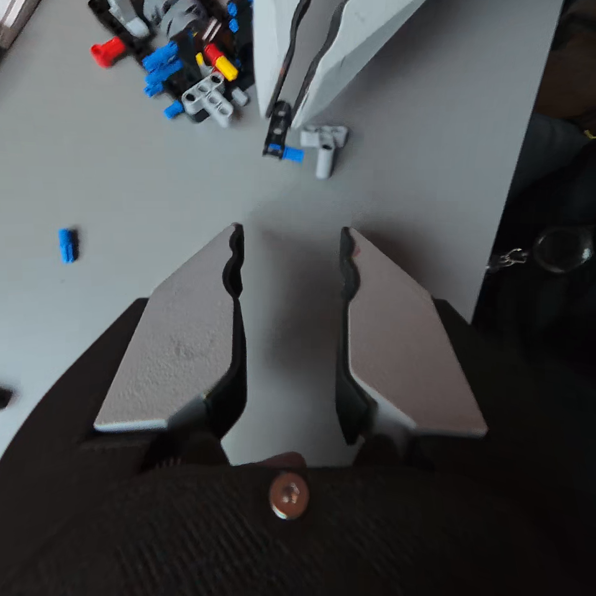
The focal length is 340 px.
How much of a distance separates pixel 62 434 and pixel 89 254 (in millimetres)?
117

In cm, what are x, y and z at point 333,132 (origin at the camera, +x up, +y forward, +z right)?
(8.5, 16.2, 1.9)

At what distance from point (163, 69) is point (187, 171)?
0.05 metres

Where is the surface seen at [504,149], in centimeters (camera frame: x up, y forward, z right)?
(8.3, 17.7, 11.4)

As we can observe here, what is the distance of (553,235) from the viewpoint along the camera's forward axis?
0.21 m

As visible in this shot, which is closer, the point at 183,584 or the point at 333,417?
the point at 183,584

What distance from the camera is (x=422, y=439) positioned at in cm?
6.6

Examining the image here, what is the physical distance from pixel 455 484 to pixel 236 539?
34mm

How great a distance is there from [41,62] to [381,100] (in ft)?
0.61

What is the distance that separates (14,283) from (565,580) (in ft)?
0.65

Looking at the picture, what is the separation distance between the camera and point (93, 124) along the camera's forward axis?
0.536 feet

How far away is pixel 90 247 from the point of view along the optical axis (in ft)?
0.51

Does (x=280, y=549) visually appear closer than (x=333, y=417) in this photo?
Yes

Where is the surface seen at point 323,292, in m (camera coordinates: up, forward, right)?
(0.004, 0.162, 0.013)

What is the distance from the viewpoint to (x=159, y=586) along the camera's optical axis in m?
0.05

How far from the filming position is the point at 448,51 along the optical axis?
7.18 inches

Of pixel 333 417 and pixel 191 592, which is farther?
pixel 333 417

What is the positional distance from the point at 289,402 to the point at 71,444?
3.99 inches

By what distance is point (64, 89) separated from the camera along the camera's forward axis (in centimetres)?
16.4

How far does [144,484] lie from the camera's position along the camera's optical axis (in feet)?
0.18

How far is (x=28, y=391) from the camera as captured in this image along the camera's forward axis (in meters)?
0.15
